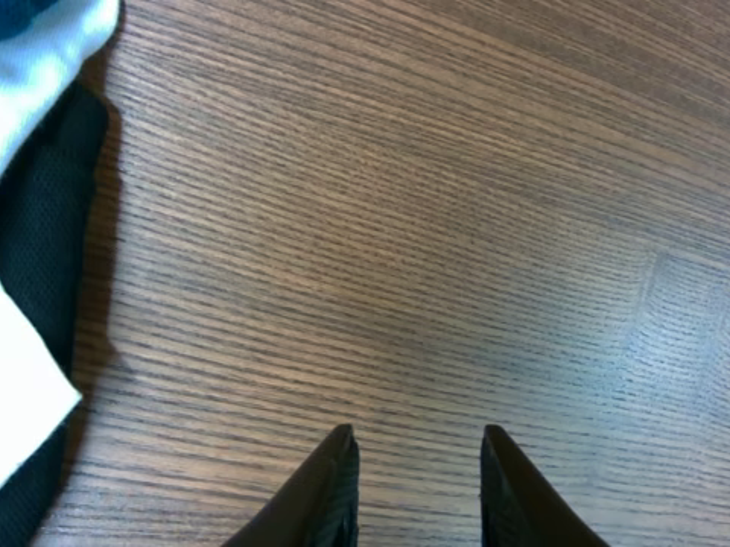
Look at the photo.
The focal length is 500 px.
Centering the claw on the black garment located at (29, 213) means moving it 3.0 inches left and 1.6 inches up.
Along the gripper's pointing direction, the black garment located at (29, 213) lies ahead of the fingertips by 0.8 inches.
